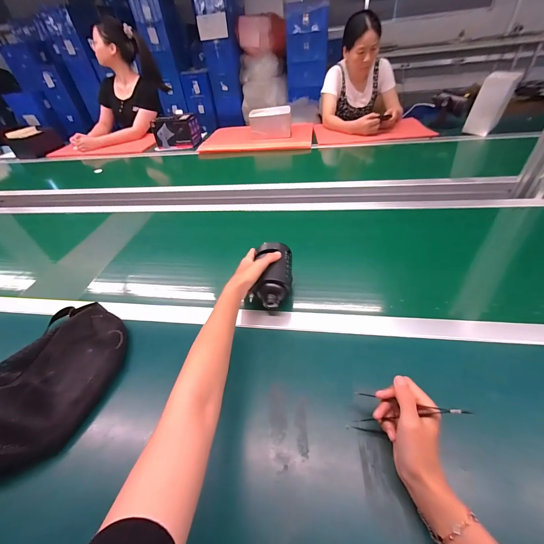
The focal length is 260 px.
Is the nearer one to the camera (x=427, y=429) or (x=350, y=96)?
(x=427, y=429)

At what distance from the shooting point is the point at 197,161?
137.4cm

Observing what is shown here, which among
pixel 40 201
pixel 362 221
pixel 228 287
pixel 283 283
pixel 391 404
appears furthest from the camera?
pixel 40 201

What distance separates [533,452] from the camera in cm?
34.9

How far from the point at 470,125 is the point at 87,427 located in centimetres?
162.0

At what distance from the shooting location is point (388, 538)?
10.68 inches

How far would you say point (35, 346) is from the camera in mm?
415

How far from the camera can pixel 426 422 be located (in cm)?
28.6

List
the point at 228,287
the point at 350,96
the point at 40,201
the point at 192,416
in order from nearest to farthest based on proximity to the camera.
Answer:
the point at 192,416, the point at 228,287, the point at 40,201, the point at 350,96

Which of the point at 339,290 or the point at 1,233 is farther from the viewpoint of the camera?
the point at 1,233

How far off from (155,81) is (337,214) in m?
1.629

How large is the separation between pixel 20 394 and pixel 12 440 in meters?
0.064

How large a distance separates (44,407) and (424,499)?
0.485 meters

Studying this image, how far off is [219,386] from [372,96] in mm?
1716

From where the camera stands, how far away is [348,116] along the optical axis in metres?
1.494

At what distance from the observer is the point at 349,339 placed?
48.1 cm

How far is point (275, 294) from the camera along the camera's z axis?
0.488 meters

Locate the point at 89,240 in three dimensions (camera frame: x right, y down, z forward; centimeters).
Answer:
(-54.5, -9.5, 77.6)

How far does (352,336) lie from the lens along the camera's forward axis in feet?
1.575

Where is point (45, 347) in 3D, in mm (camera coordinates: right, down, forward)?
(-365, 122, 419)

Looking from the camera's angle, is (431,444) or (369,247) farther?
(369,247)

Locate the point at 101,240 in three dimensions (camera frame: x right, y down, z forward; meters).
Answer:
(-0.522, -0.098, 0.795)

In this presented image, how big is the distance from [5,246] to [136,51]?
1.220 m
